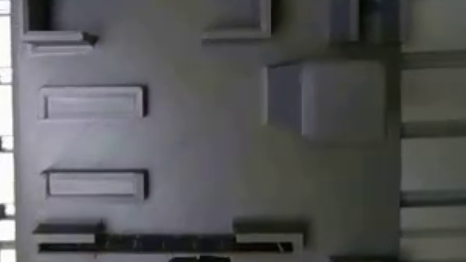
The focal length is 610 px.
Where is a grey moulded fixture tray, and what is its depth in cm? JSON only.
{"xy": [200, 115], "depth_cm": 34.2}
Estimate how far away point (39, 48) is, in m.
0.342
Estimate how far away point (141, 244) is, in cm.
34.4
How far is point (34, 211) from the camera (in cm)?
34.7
